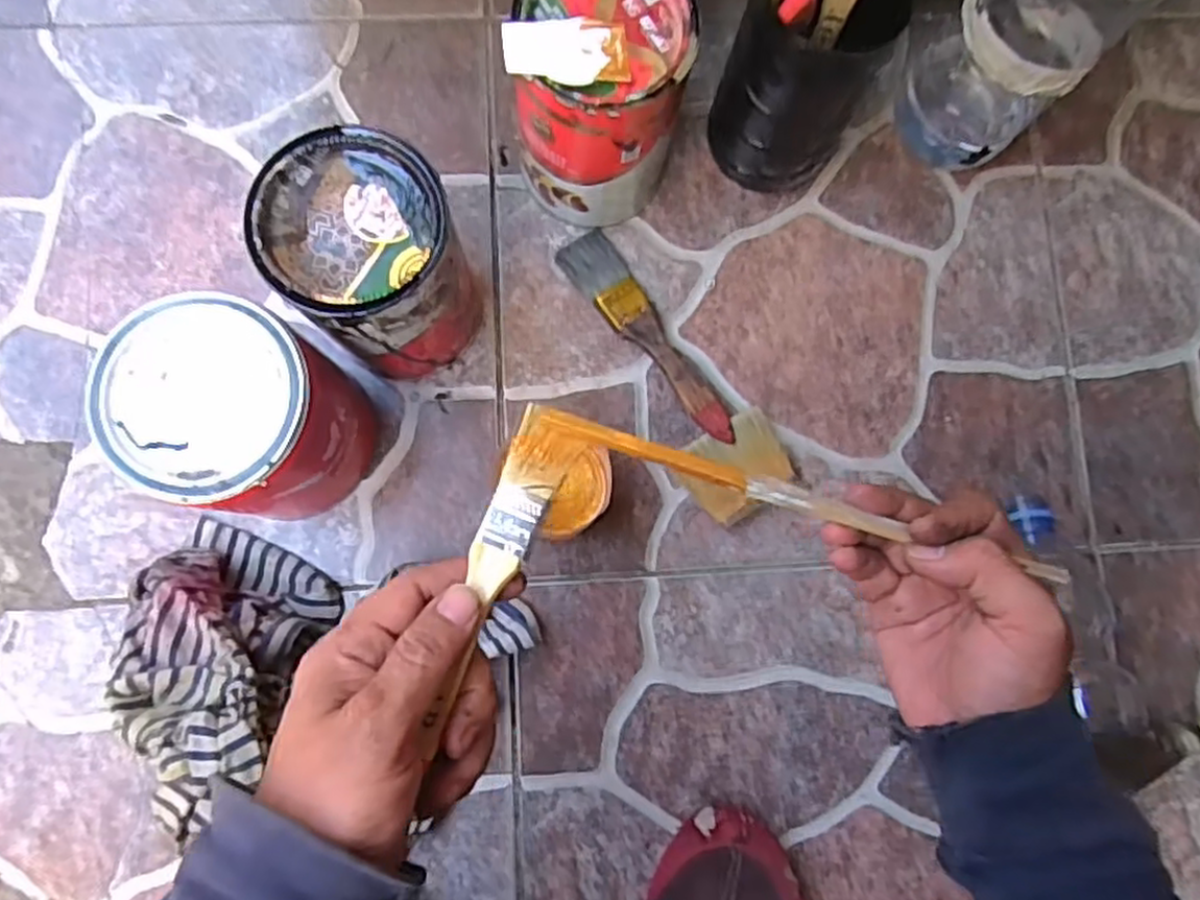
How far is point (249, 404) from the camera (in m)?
0.382
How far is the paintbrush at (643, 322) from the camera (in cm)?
49.9
